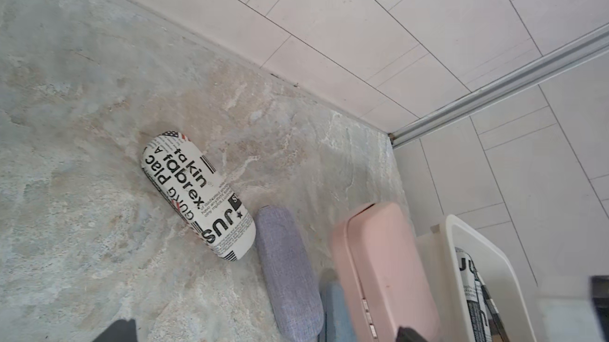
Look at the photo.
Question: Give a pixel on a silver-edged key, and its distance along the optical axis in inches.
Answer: I don't see any silver-edged key in this image.

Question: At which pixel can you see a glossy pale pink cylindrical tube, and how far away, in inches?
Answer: This image doesn't seem to have a glossy pale pink cylindrical tube in it.

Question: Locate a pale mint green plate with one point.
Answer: I can't see the pale mint green plate here.

